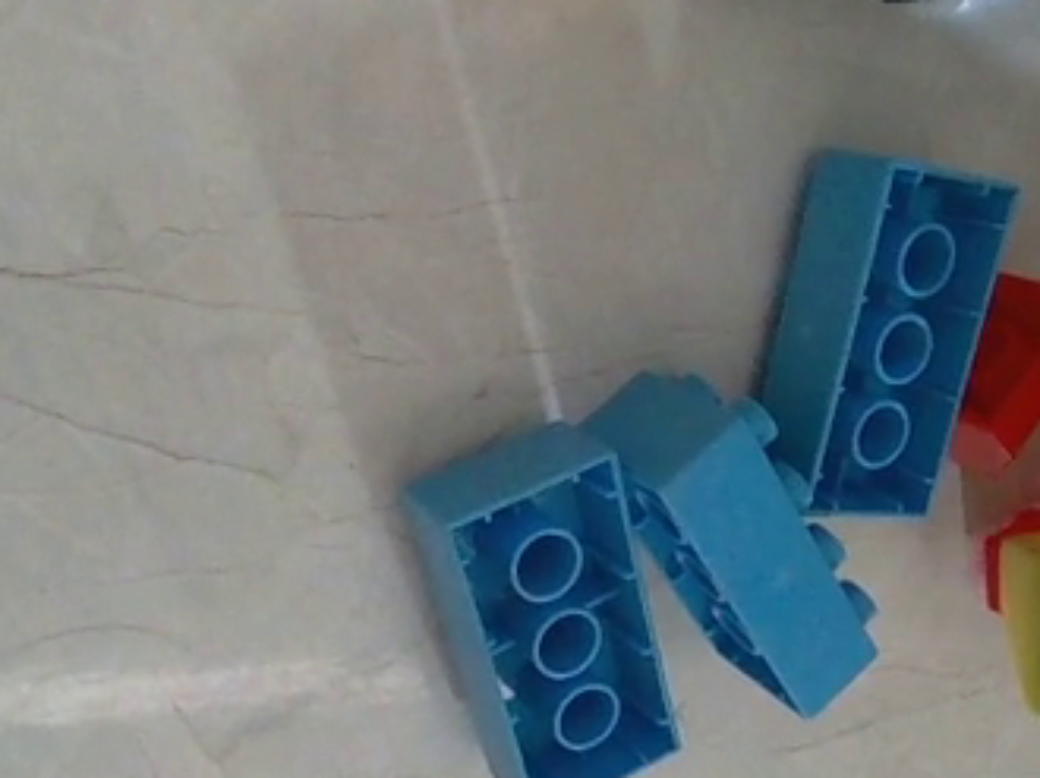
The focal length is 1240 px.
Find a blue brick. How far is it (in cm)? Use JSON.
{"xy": [748, 565], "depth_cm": 21.1}
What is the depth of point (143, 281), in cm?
18.3
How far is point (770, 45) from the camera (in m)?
0.216
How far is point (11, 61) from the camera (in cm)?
16.5
